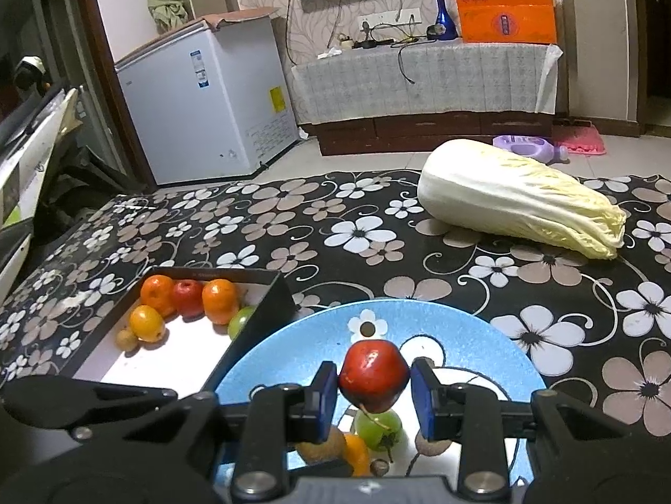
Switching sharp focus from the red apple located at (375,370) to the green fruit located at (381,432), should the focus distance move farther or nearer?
farther
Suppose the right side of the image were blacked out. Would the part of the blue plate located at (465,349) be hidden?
yes
